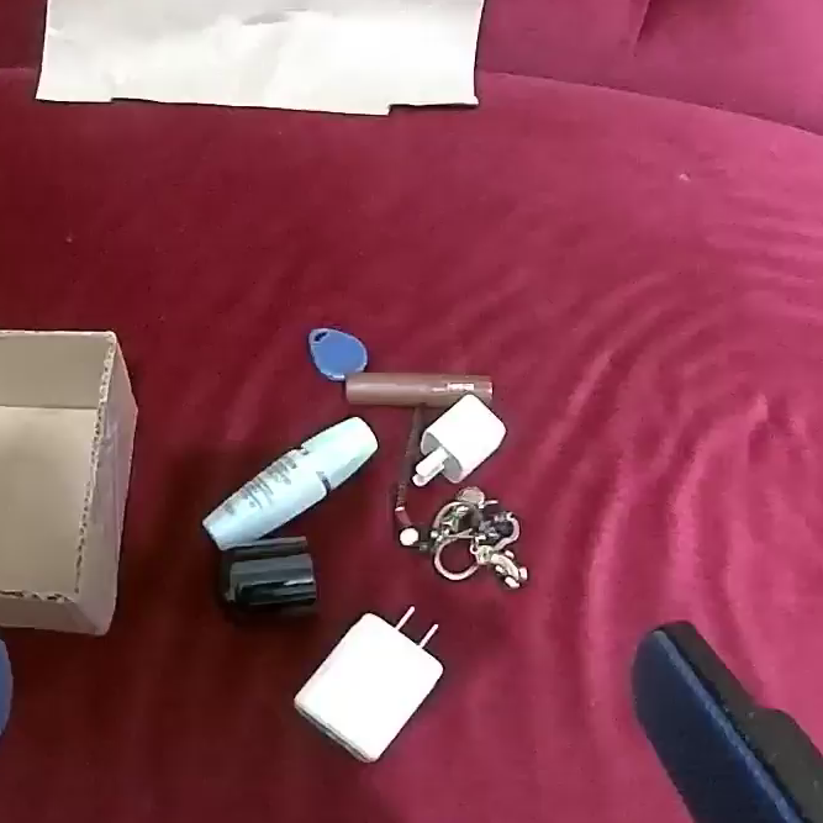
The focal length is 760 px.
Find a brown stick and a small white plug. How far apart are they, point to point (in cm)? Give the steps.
Brown stick: at (418, 390), depth ≈ 37.6 cm
Small white plug: at (462, 446), depth ≈ 35.1 cm
Offset in the image plane ≈ 3.2 cm
Depth offset = 37.6 - 35.1 = 2.5 cm
Distance = √(offset in the image plane² + depth offset²) = √(3.2² + 2.5²) = 4.1 cm
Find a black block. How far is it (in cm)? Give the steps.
Position in the image: (270, 581)
Edges: (216, 575), (315, 575)
Apparent size = 315 - 216 = 99 px
Actual size ≈ 4.2 cm
Distance from the camera = focal length · actual size / apparent size = 760 · 4.2 / 99 = 32.2 cm
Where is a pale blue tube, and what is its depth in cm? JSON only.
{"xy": [293, 483], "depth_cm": 34.1}
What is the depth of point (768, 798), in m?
0.07
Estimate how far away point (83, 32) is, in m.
0.47
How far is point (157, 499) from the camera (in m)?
0.36
